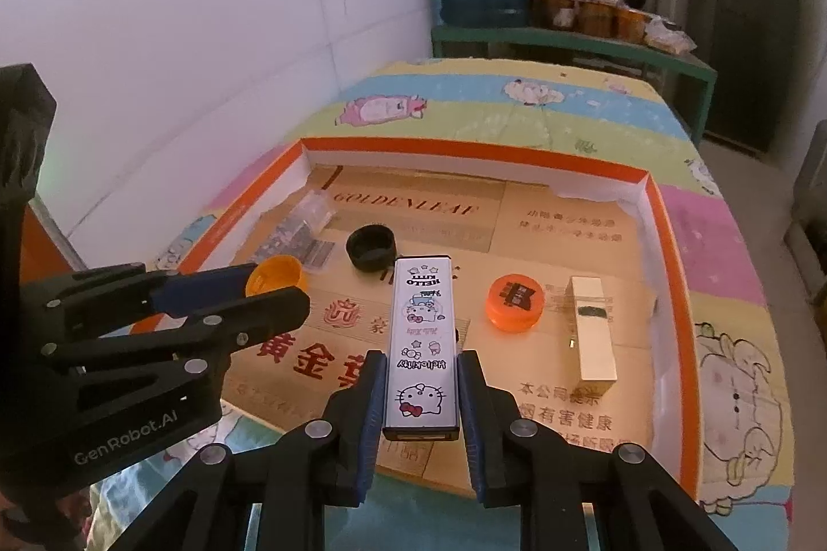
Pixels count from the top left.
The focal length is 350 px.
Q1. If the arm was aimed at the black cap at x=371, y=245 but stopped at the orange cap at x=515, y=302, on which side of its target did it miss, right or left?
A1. right

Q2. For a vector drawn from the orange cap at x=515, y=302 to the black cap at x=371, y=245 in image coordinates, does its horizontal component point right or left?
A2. left

